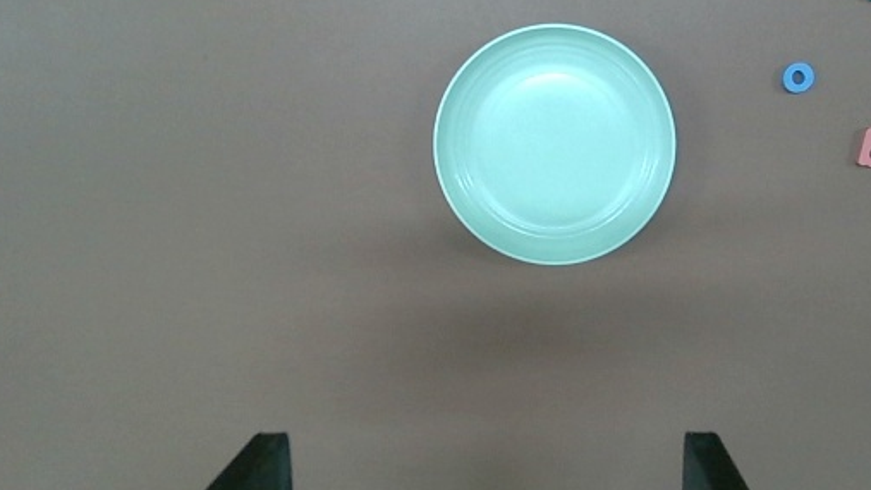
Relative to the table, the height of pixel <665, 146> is 22 mm.
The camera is 567 mm above the table.
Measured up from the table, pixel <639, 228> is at 28 mm.
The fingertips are 417 mm off the table.
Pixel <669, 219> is 0 mm above the table.
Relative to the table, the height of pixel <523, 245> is 20 mm.
